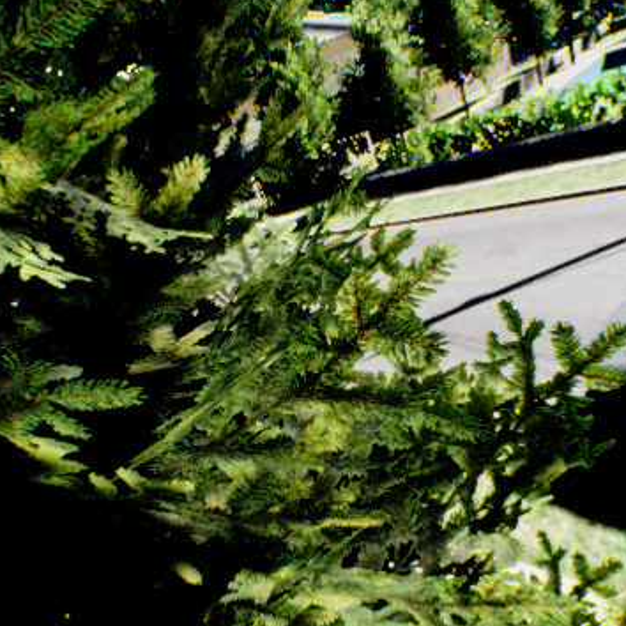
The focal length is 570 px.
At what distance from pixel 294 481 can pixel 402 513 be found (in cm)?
49

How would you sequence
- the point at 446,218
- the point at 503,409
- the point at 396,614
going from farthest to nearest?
the point at 446,218 → the point at 503,409 → the point at 396,614

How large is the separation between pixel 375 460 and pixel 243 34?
1.58m

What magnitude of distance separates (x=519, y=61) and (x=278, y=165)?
184 feet

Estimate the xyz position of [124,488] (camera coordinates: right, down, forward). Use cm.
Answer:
(-82, 78, 239)

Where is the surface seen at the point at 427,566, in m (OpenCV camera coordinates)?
(0.45, 1.02, 2.19)

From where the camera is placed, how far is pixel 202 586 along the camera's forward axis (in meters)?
2.25

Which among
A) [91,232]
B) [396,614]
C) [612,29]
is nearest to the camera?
[91,232]

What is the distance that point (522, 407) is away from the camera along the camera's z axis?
2300mm

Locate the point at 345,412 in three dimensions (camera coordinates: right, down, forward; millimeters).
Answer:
(105, 334, 1828)

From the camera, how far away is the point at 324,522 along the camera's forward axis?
2.03 m

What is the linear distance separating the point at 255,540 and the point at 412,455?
2.37 feet

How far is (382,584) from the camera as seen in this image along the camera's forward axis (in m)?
1.73

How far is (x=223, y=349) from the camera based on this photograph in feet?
8.32

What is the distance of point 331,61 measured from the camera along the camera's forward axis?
43.0 meters

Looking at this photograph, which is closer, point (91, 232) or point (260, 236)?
point (91, 232)

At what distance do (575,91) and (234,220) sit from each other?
59.4 feet

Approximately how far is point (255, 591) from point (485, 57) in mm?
26686

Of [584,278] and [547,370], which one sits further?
[584,278]

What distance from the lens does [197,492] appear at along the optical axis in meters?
2.14

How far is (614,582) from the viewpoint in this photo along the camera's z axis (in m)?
4.64

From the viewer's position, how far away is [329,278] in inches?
98.3
